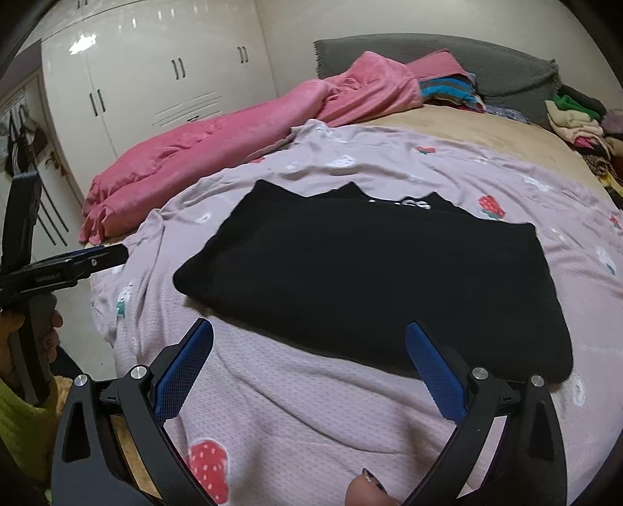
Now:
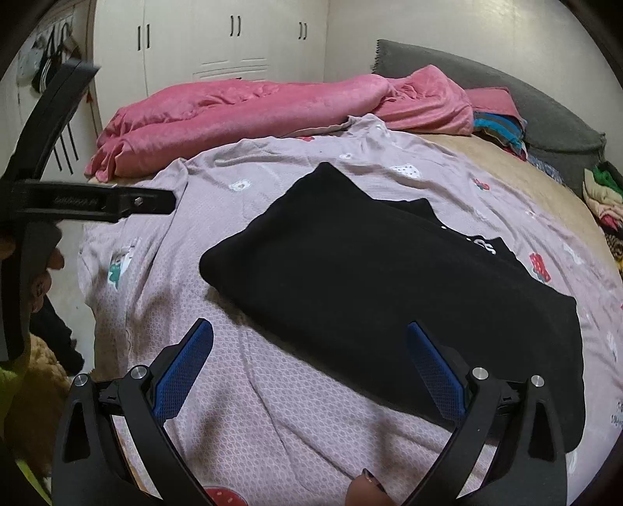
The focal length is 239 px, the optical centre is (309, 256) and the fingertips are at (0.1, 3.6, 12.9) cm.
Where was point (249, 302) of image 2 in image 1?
[226, 303]
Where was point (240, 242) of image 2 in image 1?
[201, 260]
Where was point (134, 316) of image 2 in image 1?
[139, 332]
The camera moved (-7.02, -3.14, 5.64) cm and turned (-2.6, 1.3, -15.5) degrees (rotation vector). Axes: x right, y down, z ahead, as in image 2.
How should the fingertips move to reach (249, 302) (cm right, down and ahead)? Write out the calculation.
Match in image 1: (226, 303)
Lens distortion: too large to triangulate
Depth ≈ 17.8 cm
Right of the camera ≈ -4.6 cm
Down from the camera ≈ 3.6 cm
Offset = (right, down, depth) - fingertips = (-4.6, 3.6, 17.8) - (0.1, 3.6, 12.9) = (-4.7, 0.0, 4.9) cm
Between the fingers? no
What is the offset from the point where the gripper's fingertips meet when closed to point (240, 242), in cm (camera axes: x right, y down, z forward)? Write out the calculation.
Match in image 1: (201, 260)
Lens distortion: too large to triangulate
Depth ≈ 20.0 cm
Right of the camera = (x - centre x) · depth / focal length = (240 - 309) · 20.0 / 239 = -5.8 cm
Down from the camera = (y - centre y) · depth / focal length = (242 - 256) · 20.0 / 239 = -1.2 cm
Offset = (right, down, depth) - fingertips = (-5.8, -1.2, 20.0) - (0.1, 3.6, 12.9) = (-5.9, -4.8, 7.1) cm
Between the fingers? no
